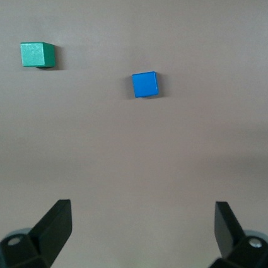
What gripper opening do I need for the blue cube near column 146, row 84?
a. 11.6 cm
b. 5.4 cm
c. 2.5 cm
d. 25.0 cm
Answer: b.
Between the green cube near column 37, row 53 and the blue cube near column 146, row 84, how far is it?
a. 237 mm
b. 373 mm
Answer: a.
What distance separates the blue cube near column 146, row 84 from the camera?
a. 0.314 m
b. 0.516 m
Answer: b.
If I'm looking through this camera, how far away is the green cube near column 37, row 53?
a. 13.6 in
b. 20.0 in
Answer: b.
